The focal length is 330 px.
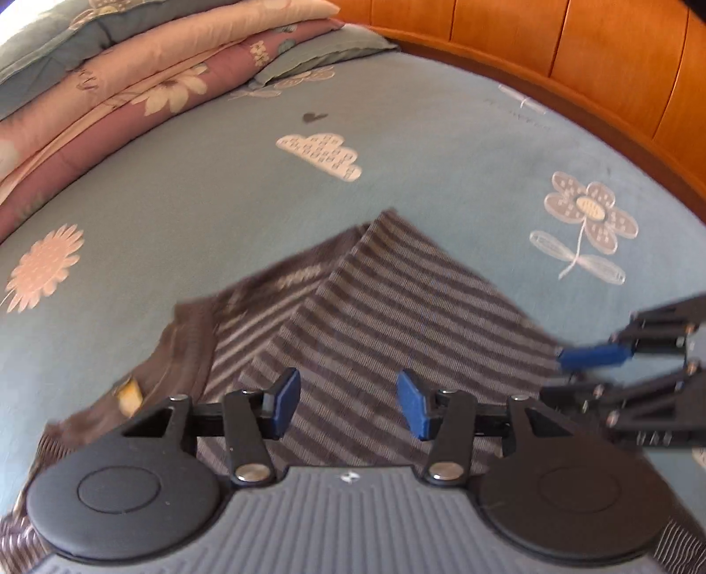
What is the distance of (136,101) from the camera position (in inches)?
15.64

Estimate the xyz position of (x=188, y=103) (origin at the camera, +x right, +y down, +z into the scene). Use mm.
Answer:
(-293, -354, 469)

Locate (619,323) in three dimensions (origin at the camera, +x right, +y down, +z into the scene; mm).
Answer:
(254, 24, 231)

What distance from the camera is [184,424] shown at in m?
0.078

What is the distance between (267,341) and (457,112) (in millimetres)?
463

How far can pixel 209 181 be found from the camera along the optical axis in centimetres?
33.6

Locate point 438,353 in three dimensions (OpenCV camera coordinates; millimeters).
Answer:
(58, 36, 206)

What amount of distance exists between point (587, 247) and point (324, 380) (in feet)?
1.013

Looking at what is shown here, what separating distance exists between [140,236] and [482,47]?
0.761 meters

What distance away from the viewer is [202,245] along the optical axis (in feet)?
0.906

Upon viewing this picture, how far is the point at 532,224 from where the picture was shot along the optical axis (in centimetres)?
30.1

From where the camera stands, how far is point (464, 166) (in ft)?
1.162

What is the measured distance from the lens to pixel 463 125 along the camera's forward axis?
1.386 feet

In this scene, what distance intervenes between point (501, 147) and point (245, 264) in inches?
14.72

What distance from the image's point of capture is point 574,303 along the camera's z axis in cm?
24.4

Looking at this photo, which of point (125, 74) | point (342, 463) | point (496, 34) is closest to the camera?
point (342, 463)

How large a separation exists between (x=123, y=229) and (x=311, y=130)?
0.870ft

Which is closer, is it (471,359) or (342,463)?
(342,463)

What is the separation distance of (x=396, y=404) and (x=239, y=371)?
10.1 cm

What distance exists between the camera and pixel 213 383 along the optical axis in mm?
196

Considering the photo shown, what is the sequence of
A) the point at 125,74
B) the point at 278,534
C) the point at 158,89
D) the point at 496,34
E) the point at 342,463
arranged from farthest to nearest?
1. the point at 496,34
2. the point at 158,89
3. the point at 125,74
4. the point at 342,463
5. the point at 278,534

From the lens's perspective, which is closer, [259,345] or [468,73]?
[259,345]

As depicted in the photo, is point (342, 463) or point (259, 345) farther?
point (259, 345)
